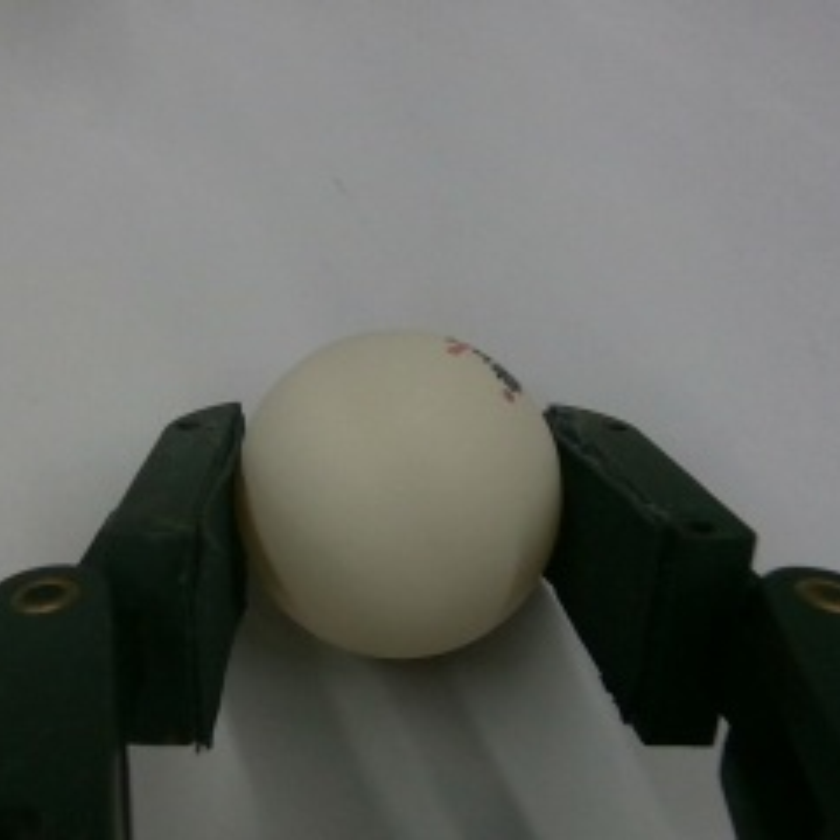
1. To grasp the ball @ (397, 491), what opening width is needed? Tell me briefly.
I'd put it at 3.5 cm.
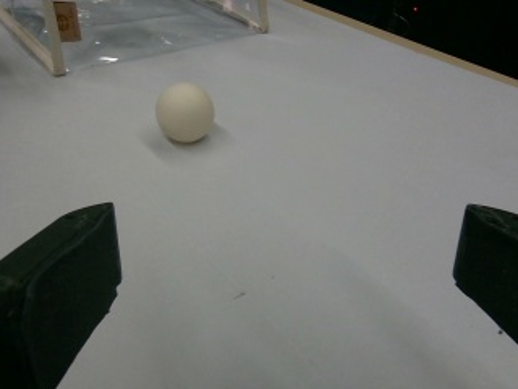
2. To grasp the small white ball @ (185, 114), what opening width is needed? Tell me briefly.
I'd put it at 3.9 cm.
